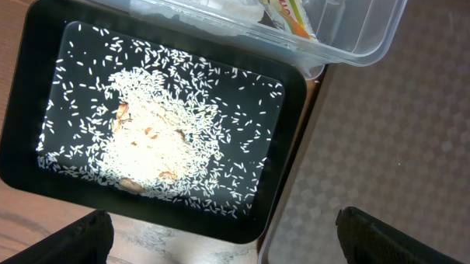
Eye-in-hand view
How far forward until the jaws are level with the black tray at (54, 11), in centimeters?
About 19.9 centimeters.
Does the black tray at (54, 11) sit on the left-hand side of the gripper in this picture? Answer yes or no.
yes
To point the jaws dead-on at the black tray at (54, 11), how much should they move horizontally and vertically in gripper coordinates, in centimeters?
Left: 16.3 centimeters / up: 7.1 centimeters.
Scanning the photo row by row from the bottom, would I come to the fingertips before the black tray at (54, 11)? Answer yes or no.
Yes.
